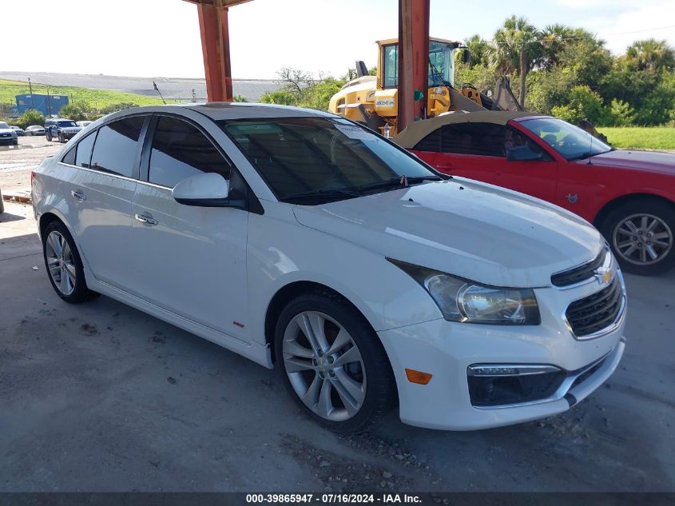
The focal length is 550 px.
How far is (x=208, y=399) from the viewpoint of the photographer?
10.5 ft

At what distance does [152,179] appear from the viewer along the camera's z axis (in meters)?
3.54

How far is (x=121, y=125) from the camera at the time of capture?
158 inches

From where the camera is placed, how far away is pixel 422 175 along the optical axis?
3781 millimetres

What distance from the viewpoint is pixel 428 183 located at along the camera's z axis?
3604mm

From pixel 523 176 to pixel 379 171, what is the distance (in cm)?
285

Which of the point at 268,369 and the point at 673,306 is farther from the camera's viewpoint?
the point at 673,306

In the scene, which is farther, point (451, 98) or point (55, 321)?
point (451, 98)

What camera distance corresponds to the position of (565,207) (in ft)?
18.6

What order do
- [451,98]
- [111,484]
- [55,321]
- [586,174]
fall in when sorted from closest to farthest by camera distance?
1. [111,484]
2. [55,321]
3. [586,174]
4. [451,98]

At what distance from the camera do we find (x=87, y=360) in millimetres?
3686

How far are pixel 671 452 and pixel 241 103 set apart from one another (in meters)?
3.44

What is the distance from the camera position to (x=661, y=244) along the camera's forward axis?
5246mm

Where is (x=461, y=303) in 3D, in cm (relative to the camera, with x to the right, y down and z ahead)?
(53, 21, 234)

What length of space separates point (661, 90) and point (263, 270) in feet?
133

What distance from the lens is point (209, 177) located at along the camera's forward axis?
2.96 m

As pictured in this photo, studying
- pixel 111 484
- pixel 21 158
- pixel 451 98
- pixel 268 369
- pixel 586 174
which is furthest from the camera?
pixel 21 158

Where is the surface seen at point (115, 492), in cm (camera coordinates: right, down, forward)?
(-99, 107, 245)

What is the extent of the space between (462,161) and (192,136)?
3.73 metres

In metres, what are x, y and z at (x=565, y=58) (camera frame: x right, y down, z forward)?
(16.13, -13.71, 38.69)

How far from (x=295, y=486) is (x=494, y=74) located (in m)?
41.9

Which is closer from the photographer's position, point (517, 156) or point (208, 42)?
point (517, 156)

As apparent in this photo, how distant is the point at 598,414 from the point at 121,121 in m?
3.67
